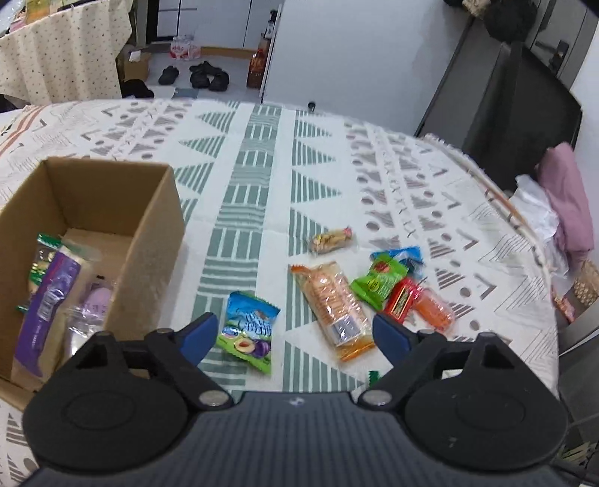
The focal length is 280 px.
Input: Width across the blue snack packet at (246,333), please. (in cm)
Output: Around 3.7 centimeters, I'd say.
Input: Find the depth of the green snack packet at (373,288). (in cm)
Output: Estimated at 26.6 centimeters.
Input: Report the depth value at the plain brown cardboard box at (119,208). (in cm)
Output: 22.6 centimeters.
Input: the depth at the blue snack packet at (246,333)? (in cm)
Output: 20.5 centimeters, roughly.
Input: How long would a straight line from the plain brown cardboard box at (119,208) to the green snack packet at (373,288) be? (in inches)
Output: Roughly 10.2 inches in a straight line.
